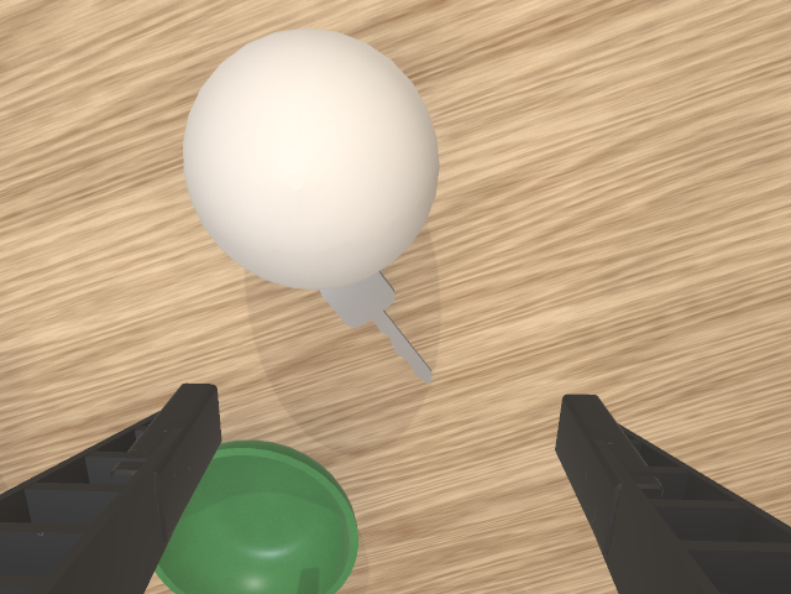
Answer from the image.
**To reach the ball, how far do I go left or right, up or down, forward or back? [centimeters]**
left: 1.7 centimetres; up: 5.1 centimetres; forward: 1.9 centimetres

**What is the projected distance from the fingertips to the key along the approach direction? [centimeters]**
~8.2 centimetres

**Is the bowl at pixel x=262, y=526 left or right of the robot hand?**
left

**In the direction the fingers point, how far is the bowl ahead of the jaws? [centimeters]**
~8.1 centimetres

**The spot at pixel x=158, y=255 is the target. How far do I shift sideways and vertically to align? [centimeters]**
left: 8.2 centimetres; up: 1.3 centimetres

